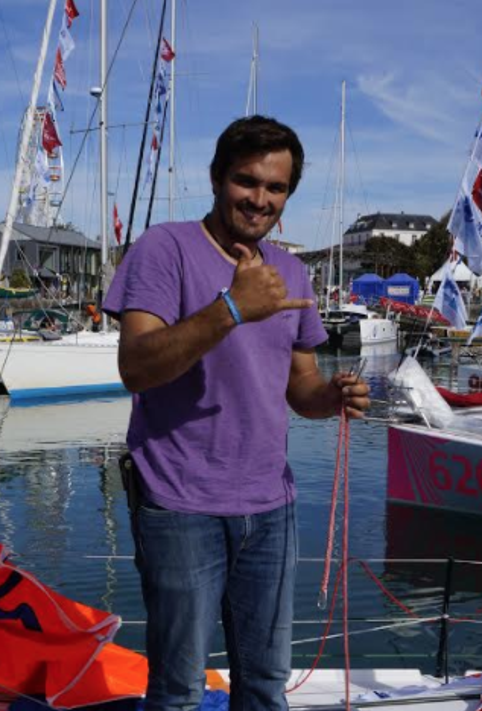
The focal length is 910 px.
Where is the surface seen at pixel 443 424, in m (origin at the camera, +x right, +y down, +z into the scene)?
(2.50, 0.86, 11.18)

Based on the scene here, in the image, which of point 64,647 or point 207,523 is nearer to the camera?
point 207,523

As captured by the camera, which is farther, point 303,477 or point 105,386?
point 105,386

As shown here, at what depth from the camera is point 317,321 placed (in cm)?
260

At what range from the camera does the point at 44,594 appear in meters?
3.09

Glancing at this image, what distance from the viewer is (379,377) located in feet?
91.5

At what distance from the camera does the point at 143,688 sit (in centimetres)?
304

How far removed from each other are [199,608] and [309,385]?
722 mm

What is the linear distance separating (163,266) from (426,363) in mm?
37124

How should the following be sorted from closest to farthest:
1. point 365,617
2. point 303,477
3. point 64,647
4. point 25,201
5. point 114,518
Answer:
point 64,647 → point 365,617 → point 114,518 → point 303,477 → point 25,201

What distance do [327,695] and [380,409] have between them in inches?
627

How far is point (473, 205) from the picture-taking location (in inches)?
413

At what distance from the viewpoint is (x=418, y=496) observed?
11.3 meters

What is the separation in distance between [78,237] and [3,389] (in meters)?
57.4

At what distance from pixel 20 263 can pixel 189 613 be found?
69620 millimetres

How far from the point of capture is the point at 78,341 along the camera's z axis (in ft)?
77.1

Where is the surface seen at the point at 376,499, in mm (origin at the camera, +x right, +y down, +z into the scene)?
(1870, 1984, 12420)

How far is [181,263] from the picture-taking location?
214 centimetres

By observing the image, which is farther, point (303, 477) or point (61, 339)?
point (61, 339)

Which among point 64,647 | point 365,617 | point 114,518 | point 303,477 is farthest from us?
point 303,477

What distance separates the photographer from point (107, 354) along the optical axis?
23.8 meters

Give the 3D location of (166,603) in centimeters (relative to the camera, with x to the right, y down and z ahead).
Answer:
(-18, 59, 213)

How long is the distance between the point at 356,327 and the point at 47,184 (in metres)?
20.8
